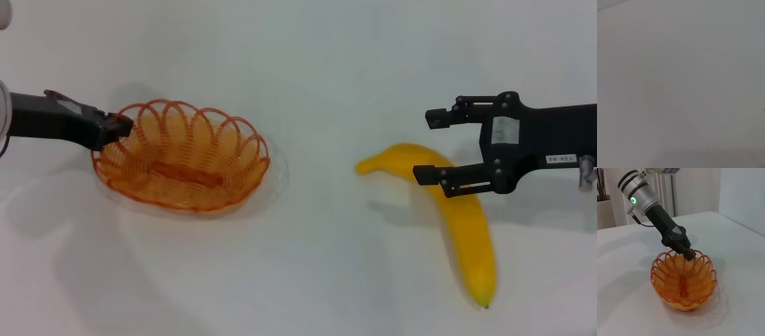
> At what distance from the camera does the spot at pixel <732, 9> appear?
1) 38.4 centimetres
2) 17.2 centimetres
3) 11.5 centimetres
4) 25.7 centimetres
1
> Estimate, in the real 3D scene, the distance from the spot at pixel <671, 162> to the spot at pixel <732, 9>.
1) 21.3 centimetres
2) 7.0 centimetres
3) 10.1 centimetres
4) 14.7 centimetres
1
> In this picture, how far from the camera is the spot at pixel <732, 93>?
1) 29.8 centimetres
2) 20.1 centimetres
1
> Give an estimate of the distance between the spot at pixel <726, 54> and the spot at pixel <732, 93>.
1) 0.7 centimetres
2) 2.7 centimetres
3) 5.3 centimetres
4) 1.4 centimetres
3
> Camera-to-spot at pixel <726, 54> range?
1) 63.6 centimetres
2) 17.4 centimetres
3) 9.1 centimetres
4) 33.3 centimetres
4
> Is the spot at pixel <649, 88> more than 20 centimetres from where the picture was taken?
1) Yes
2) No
1
